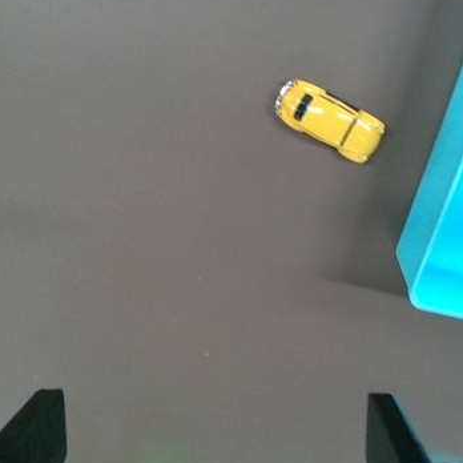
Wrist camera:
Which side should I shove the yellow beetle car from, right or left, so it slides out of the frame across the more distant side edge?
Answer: Right
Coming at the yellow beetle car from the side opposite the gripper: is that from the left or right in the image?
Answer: Right
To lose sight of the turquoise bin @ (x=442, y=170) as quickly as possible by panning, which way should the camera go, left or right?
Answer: Left
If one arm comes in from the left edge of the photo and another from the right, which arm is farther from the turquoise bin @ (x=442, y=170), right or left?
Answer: Left
